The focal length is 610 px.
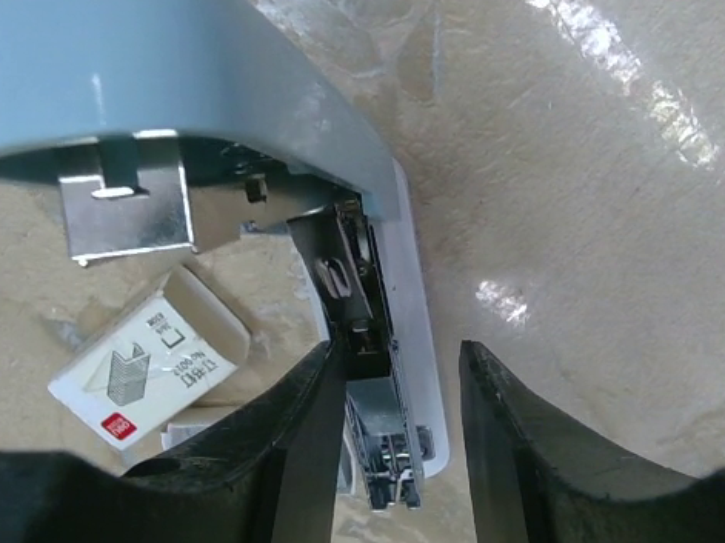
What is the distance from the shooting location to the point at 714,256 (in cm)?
15.8

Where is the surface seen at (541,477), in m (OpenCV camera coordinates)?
(0.020, 0.023, 0.065)

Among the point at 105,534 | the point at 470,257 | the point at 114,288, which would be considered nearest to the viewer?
the point at 105,534

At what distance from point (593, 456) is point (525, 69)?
0.102 meters

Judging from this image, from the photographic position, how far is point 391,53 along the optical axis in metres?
0.149

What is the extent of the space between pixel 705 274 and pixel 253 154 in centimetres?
14.3

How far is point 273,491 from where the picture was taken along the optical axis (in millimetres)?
70

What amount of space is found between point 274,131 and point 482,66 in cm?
10.3

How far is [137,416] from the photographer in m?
0.186

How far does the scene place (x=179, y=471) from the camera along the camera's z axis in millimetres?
72

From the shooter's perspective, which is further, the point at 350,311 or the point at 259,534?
the point at 350,311

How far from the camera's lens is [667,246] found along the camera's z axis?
0.159 metres

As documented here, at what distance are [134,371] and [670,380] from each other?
0.158 meters

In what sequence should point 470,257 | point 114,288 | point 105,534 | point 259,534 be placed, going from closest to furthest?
point 105,534, point 259,534, point 470,257, point 114,288

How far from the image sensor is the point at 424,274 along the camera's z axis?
0.172 metres

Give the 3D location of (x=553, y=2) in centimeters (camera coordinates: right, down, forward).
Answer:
(4.5, -6.3, 13.9)

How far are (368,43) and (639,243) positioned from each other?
0.089m

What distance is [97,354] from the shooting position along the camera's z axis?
0.583 feet

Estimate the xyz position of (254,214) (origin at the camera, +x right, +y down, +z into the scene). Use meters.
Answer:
(-0.013, -0.007, 0.077)

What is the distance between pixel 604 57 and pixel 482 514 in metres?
0.108

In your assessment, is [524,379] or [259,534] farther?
[524,379]

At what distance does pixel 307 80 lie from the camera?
0.230 ft

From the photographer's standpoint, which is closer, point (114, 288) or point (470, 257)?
point (470, 257)
